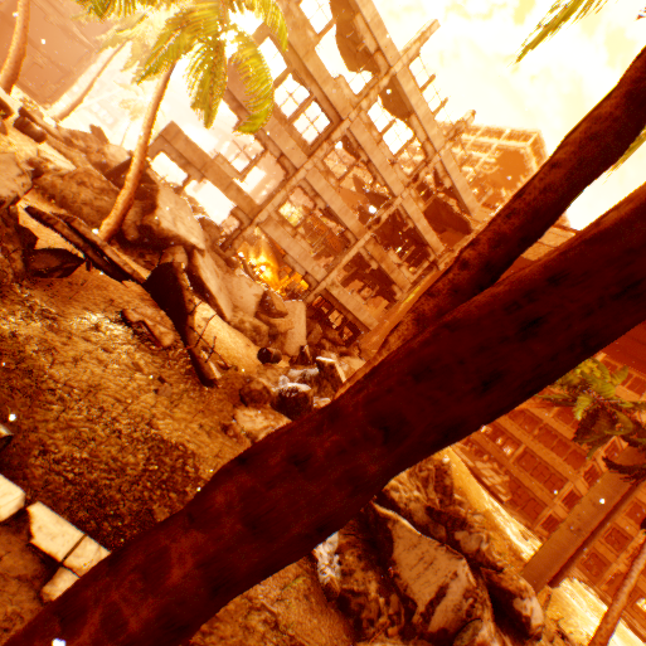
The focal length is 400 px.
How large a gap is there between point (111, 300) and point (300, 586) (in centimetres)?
663

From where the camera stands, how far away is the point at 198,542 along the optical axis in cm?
86

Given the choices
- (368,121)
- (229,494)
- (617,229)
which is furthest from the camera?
(368,121)

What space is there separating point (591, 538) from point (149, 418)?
29940 millimetres

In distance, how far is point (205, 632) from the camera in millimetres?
4325

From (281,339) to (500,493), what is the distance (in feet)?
97.1

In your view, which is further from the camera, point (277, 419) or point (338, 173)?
point (338, 173)

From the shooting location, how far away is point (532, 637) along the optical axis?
27.5 feet

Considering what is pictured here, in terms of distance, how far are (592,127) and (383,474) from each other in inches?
115

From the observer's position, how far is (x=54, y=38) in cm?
3557

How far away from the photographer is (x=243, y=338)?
14534mm

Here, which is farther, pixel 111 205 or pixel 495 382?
pixel 111 205

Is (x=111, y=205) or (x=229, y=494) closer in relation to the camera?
(x=229, y=494)

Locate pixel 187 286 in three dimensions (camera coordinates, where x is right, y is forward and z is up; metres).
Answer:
(-3.38, 10.15, 0.95)

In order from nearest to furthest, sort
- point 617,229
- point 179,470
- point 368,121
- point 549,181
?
1. point 617,229
2. point 549,181
3. point 179,470
4. point 368,121

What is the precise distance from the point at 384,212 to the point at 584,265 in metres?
20.8

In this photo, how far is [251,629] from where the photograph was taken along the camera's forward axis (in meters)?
4.69

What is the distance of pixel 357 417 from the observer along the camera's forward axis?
81 cm

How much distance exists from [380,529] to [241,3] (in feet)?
41.1

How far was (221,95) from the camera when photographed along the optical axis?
37.5 ft

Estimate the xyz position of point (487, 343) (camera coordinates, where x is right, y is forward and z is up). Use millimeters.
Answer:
(318, 767, -36)

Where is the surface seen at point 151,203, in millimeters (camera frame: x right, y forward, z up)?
(-5917, 13958, 4195)

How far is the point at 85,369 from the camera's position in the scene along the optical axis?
6.64 meters
